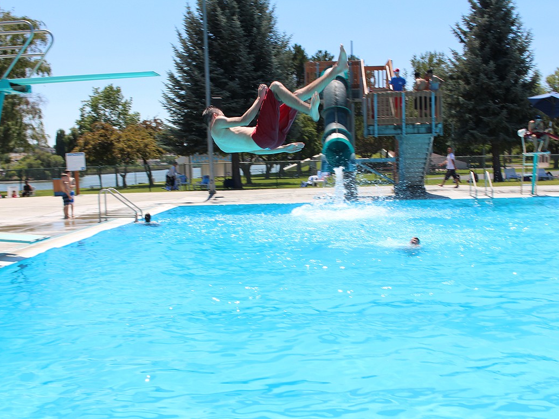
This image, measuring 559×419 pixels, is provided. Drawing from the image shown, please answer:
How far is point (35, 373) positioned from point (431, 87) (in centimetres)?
1840

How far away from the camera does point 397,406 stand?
4.51 m

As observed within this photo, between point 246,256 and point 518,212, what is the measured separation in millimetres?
9659

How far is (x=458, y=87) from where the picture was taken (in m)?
28.1

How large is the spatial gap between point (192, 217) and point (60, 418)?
12.8m

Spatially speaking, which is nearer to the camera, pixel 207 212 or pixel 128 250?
pixel 128 250

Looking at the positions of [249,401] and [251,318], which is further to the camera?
[251,318]

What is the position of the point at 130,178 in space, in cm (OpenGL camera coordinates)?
(-1163, 247, -3849)

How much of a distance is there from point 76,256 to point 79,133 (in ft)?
190

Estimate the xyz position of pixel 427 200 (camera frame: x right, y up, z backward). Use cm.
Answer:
(560, 35, -1838)

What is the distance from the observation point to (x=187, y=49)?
29022 millimetres

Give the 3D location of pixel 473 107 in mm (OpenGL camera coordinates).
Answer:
(11163, 5895, -27869)

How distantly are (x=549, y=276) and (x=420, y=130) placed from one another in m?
11.7

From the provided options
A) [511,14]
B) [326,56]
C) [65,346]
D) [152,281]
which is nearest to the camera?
[65,346]

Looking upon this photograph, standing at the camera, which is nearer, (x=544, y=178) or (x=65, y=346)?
(x=65, y=346)

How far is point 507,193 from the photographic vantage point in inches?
778

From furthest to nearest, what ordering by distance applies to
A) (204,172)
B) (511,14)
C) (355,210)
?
(204,172) > (511,14) > (355,210)

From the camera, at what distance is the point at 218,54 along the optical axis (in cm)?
2867

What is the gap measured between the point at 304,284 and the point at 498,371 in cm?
386

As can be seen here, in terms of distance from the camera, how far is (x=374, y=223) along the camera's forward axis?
1390 centimetres

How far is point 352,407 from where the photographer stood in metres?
4.50

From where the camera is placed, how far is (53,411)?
4.54m

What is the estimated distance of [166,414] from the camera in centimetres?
447
